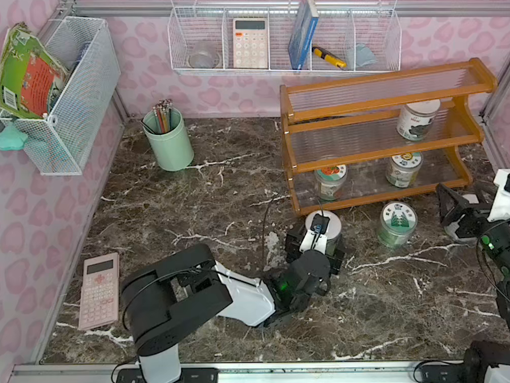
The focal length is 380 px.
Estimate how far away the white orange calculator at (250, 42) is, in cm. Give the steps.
Endpoints: (250, 17), (250, 67)
Real size: about 12.5 cm
Size in pixels = 67 - 17 = 50 px
Distance from the camera = focal length * real size / size in pixels = 380 * 12.5 / 50 = 95.0 cm
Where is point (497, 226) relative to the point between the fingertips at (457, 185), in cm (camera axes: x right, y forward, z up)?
2.4, -9.9, -6.1
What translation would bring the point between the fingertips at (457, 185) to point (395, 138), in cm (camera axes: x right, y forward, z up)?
-5.8, 22.3, 9.7
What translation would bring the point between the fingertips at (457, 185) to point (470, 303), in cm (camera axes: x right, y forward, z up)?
7.3, 9.9, -27.4
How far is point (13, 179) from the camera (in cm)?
79.2
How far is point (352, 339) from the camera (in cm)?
80.9
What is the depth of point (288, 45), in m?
1.018
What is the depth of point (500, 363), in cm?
64.0
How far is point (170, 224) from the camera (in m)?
0.988
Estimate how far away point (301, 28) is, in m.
0.901
